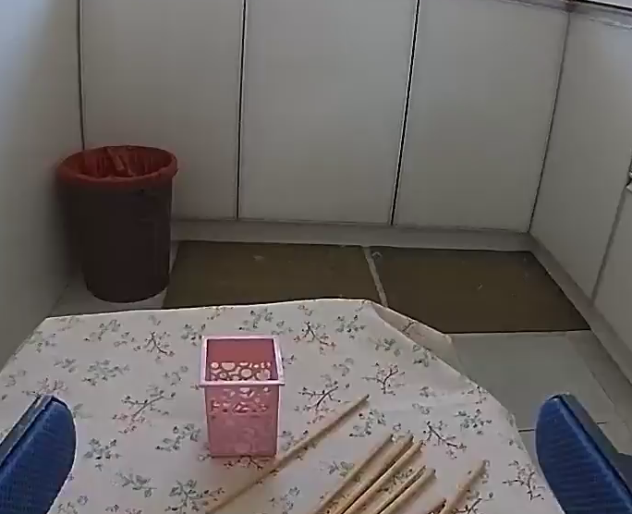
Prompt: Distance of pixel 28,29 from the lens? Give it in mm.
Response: 934mm.

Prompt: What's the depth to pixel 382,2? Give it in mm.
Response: Close to 1234mm.

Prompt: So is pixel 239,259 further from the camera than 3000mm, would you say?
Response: no

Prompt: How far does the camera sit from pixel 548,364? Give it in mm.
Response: 1146mm from the camera.

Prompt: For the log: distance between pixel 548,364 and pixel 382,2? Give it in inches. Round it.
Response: Around 35in.

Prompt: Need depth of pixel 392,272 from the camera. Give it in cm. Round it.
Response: Looks like 146cm.

